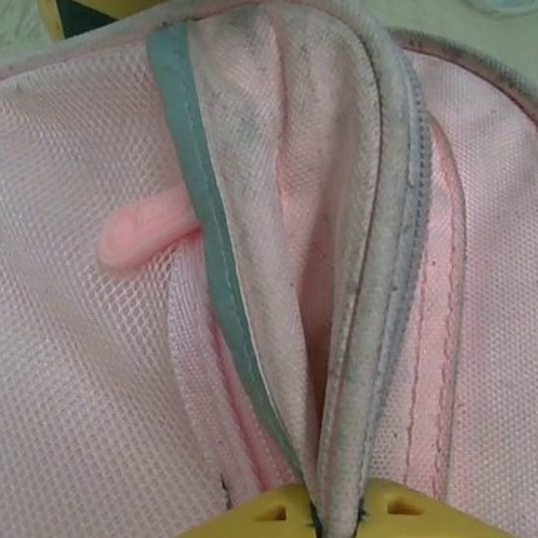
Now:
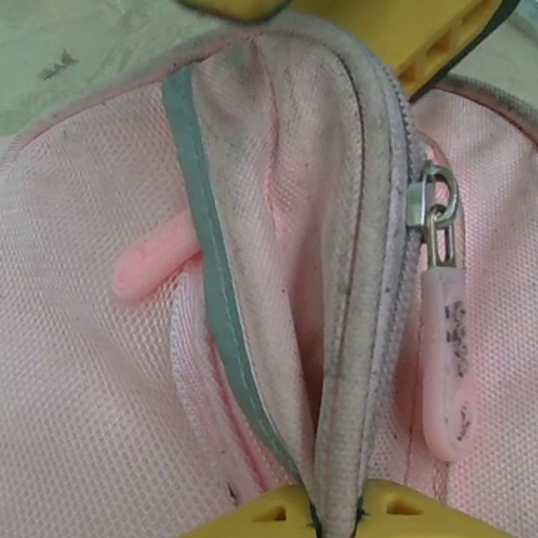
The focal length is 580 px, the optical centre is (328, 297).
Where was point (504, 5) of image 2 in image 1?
moved
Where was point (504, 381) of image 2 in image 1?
moved
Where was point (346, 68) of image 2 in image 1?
moved
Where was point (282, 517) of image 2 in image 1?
on the gripper
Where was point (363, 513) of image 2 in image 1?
on the gripper
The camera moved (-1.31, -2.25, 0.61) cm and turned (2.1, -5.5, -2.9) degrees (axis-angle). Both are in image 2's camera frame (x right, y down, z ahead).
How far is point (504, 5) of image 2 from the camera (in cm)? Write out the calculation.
Match in image 1: it moved, so can't triangulate
Depth ≈ 13.5 cm
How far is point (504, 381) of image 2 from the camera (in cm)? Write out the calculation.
Match in image 1: it moved, so can't triangulate
Depth ≈ 10.7 cm
